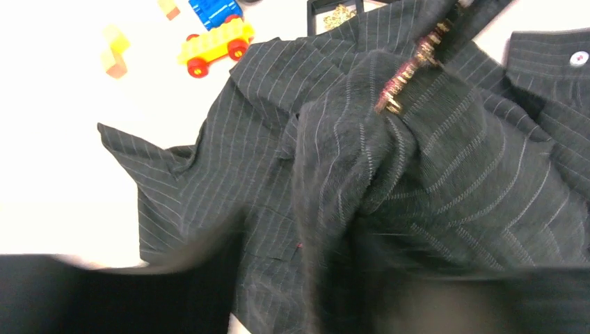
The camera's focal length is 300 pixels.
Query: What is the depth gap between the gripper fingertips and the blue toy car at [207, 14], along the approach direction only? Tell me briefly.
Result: About 356 mm, forward only.
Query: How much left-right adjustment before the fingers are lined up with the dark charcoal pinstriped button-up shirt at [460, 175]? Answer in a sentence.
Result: My estimate is 53 mm right.
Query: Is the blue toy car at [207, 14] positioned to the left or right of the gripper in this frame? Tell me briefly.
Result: Left, I think.
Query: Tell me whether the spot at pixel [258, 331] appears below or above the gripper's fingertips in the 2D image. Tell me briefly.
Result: In the 2D image, the spot at pixel [258, 331] is below the gripper's fingertips.
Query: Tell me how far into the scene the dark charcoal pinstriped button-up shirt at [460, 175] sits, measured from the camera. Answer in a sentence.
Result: I'd say 100 mm.
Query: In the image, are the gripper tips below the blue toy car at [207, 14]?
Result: Yes.
